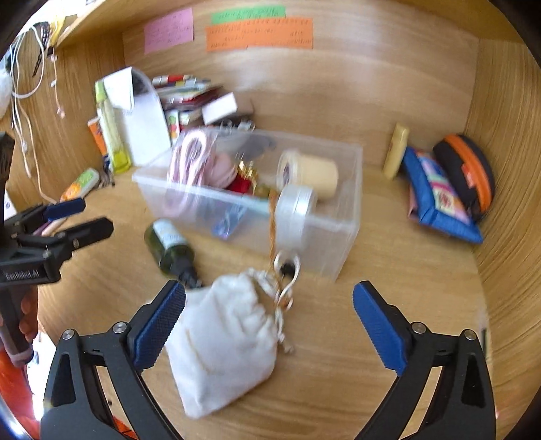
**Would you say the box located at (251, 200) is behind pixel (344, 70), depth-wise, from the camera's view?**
No

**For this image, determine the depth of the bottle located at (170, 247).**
~18.1 cm

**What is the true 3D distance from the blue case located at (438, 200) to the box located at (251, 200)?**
~23.6 cm

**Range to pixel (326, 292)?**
~19.2 cm

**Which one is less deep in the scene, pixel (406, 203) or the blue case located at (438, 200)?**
The blue case located at (438, 200)

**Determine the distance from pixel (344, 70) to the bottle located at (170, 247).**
~37.7 cm

